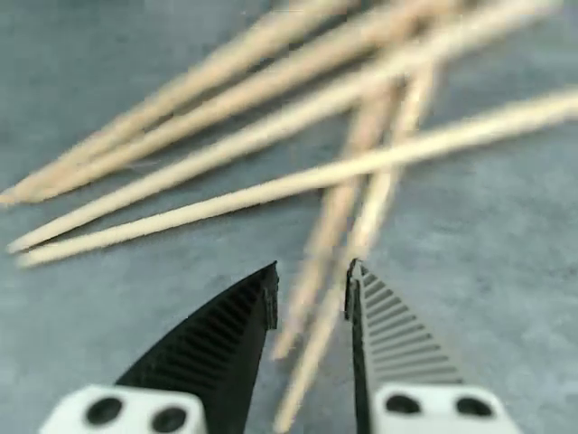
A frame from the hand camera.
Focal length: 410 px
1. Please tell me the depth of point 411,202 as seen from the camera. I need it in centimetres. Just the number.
12.6
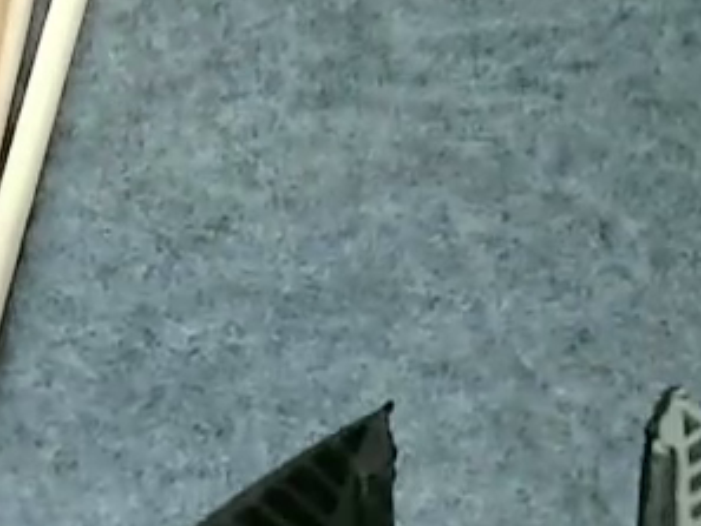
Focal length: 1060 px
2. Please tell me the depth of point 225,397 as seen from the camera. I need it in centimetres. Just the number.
17.9
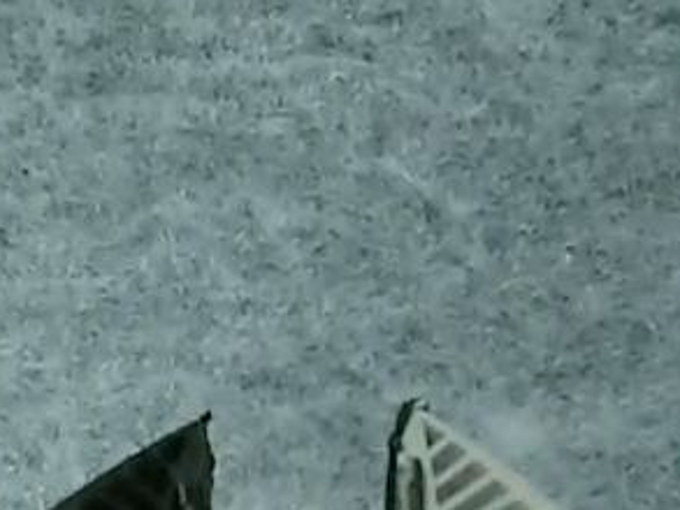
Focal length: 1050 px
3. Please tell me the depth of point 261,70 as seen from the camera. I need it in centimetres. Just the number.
15.2
